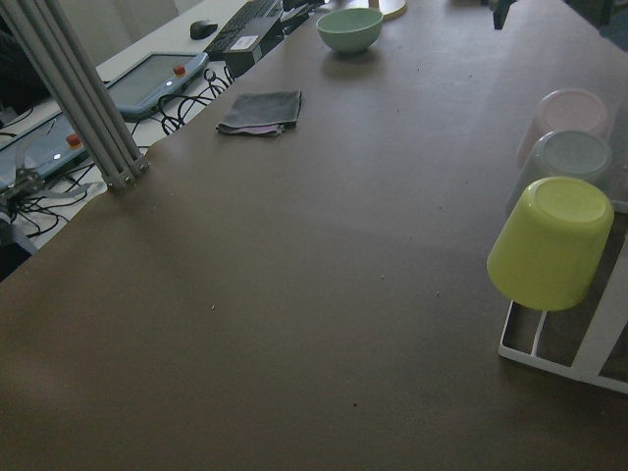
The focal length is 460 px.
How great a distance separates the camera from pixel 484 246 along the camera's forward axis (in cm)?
50.9

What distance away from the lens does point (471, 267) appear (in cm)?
48.9

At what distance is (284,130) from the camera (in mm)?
751

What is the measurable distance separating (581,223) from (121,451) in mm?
418

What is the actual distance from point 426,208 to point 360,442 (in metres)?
0.29

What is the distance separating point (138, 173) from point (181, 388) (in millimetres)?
434

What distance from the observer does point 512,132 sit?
0.64 m

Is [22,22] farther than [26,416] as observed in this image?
Yes

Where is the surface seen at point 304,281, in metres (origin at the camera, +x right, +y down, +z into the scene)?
(-0.011, 0.048, 0.512)

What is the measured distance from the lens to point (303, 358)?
0.44m

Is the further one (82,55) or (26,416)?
(82,55)

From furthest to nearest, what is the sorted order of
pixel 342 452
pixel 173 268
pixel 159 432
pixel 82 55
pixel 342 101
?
pixel 342 101 > pixel 82 55 > pixel 173 268 > pixel 159 432 > pixel 342 452

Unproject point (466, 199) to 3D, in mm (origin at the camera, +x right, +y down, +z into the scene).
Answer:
(188, -48, 566)

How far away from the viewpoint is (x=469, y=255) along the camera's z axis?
1.644ft

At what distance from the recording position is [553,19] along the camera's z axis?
0.84 meters

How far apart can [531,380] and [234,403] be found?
0.26 m

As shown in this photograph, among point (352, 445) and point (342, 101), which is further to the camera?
point (342, 101)

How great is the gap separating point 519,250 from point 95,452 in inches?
15.87

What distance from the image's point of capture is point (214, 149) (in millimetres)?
746

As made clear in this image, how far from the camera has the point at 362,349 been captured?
0.44 meters

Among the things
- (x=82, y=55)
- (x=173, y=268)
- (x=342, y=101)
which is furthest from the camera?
(x=342, y=101)

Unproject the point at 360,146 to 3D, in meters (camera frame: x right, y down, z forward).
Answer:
(0.069, -0.137, 0.683)

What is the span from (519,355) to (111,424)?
0.38 meters
